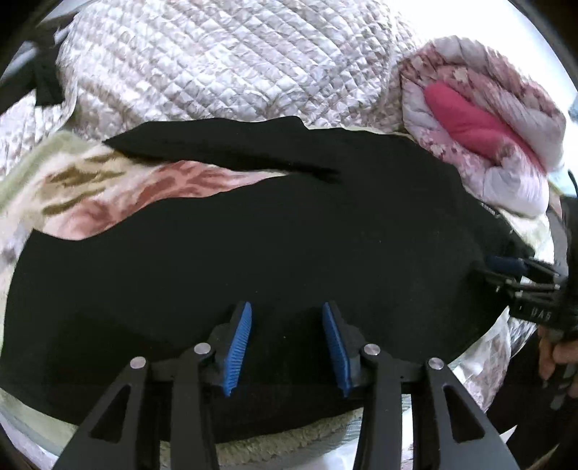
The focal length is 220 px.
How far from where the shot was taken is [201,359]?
0.226 feet

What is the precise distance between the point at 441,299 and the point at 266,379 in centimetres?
13.2

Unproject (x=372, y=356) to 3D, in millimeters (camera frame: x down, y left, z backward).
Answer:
(40, -32, -71)

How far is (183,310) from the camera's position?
0.371 feet

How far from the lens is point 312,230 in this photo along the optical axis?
0.167 metres

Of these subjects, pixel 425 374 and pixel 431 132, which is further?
pixel 431 132

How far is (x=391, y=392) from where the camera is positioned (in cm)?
5.3

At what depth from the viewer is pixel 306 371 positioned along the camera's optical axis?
0.097 meters

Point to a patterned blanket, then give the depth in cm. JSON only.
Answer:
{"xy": [108, 192], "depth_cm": 19.9}

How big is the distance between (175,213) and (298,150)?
6.70 inches

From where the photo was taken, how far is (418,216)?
0.650 feet

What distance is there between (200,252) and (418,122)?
619 millimetres

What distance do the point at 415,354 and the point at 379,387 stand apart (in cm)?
7.1

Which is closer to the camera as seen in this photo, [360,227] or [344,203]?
[360,227]

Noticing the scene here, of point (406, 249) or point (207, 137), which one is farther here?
point (207, 137)

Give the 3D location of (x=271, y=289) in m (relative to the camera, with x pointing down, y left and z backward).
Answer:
(0.024, 0.008, -0.130)

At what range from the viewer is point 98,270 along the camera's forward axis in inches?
4.63

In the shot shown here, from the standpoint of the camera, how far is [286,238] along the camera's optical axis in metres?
0.159
